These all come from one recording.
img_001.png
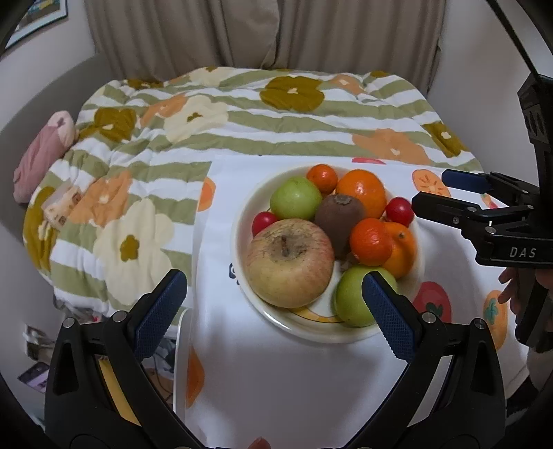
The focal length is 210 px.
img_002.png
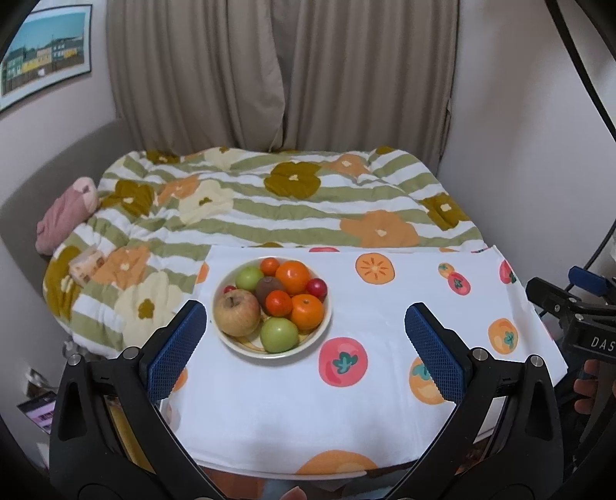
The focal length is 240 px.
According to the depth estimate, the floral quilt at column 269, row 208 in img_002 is 91 cm from the camera.
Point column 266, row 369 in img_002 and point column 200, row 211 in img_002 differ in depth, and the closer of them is point column 266, row 369 in img_002.
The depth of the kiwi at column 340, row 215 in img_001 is 18 cm.
